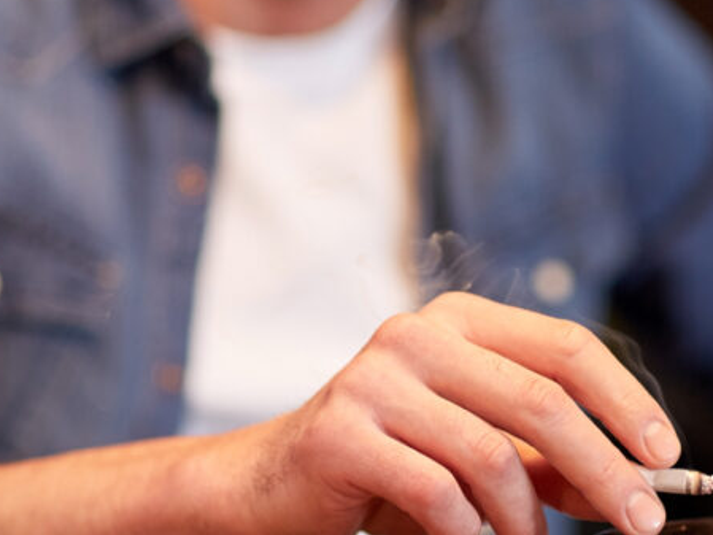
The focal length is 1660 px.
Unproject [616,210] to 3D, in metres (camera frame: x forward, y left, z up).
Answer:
(1.57, -0.25, 0.05)

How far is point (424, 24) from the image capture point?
1.50 meters

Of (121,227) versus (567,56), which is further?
(567,56)

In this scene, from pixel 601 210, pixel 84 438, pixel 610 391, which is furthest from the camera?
pixel 601 210

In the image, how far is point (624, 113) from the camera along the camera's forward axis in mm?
1599

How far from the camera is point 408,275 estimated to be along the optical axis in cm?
144

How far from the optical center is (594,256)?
1.52 meters

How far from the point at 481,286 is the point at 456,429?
30.7 inches

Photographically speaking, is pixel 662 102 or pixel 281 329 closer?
pixel 281 329

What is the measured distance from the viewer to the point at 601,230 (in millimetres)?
1538

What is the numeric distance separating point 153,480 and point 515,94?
82 cm

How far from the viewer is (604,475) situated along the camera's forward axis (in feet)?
2.12

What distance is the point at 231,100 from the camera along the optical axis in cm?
141

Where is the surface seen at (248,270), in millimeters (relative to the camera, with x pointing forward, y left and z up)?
(1365, 88, -3)

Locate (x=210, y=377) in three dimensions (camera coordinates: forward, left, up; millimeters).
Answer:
(1317, 116, -87)

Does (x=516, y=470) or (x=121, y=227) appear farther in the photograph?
(x=121, y=227)

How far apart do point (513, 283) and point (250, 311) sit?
0.24m

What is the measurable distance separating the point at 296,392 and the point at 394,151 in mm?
261

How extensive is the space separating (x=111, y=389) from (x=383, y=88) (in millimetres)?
383

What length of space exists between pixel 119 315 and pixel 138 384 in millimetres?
57

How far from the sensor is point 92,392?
51.0 inches

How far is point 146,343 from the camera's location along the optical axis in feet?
4.30

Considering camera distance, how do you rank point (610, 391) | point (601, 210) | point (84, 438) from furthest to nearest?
point (601, 210)
point (84, 438)
point (610, 391)
